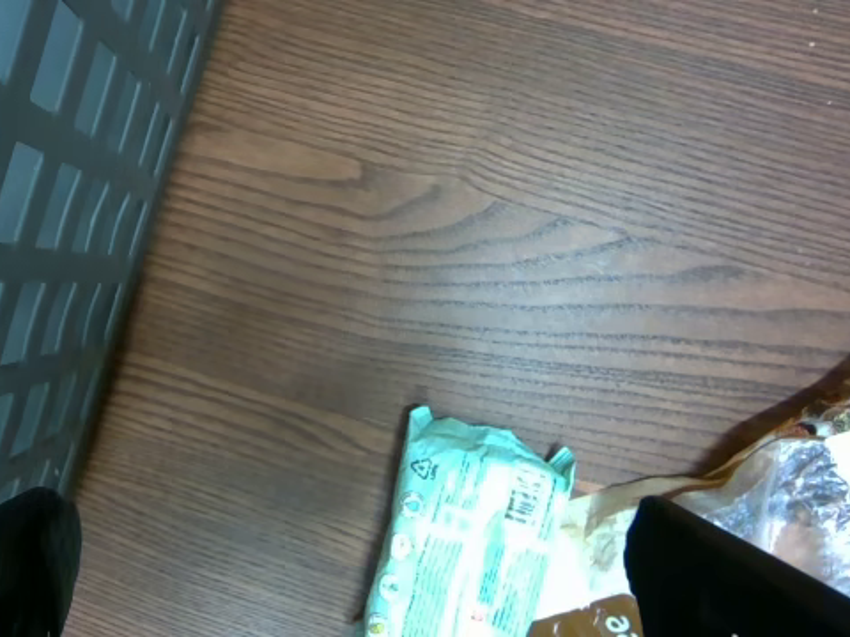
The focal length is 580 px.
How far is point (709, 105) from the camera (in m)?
0.269
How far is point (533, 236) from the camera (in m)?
0.276
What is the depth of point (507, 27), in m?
0.275
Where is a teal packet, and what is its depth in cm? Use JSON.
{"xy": [480, 496], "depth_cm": 25.7}
